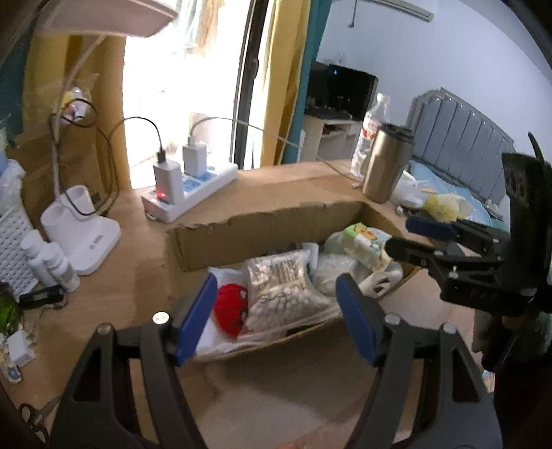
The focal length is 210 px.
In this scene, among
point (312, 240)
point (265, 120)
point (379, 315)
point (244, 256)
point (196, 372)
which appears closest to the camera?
point (379, 315)

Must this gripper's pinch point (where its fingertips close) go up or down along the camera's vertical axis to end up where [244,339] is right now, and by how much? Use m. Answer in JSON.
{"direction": "down", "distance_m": 0.057}

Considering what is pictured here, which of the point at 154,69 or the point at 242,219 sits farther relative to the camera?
the point at 154,69

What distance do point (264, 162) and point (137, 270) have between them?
0.908 m

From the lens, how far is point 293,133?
108.8 centimetres

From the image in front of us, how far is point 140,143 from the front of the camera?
5.119 ft

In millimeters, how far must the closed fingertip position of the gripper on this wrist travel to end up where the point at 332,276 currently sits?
88

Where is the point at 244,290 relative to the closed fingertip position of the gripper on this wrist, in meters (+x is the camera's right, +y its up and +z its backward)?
(-0.026, -0.024, -0.049)

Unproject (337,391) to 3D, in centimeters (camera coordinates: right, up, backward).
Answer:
(6.0, -15.9, -14.7)

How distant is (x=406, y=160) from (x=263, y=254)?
34.0 cm

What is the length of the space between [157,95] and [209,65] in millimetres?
506

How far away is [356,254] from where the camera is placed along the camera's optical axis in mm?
217

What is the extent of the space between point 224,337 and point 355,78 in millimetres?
1953

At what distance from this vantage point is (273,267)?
18.2cm

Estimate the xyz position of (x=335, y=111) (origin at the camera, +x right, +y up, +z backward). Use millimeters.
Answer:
(503, 918, -1507)

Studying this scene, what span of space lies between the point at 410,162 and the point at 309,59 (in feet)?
4.430

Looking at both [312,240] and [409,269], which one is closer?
[409,269]

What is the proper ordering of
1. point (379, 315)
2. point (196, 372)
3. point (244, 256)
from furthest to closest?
1. point (244, 256)
2. point (196, 372)
3. point (379, 315)

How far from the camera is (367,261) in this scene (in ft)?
0.678

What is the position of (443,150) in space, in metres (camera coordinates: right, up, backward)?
(1.702, 0.729, -1.524)

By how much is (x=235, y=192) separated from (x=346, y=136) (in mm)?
1490

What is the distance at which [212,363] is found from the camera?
15.7 centimetres

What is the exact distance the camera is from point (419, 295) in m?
0.245

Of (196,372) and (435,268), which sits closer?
(435,268)

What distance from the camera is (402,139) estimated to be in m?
0.325

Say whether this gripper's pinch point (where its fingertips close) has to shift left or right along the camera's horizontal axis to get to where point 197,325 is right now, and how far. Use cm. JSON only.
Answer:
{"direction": "left", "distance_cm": 3.3}

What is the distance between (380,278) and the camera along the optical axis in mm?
170
